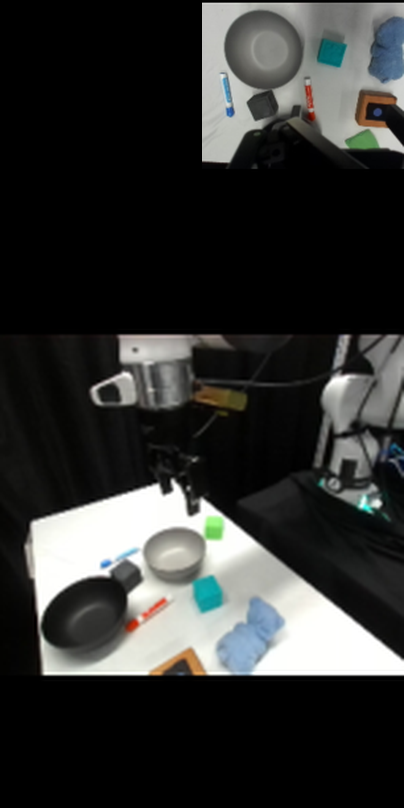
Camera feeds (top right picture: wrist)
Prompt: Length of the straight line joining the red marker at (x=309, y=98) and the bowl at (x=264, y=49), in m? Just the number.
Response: 0.173

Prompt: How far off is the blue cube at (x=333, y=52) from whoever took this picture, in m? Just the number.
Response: 0.357

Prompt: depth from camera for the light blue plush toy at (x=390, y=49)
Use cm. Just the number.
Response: 35.2

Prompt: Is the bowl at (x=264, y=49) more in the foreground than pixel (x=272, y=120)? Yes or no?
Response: yes

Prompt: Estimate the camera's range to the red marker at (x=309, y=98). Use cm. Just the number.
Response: 43.3

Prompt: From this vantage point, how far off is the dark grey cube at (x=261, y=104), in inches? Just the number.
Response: 16.0

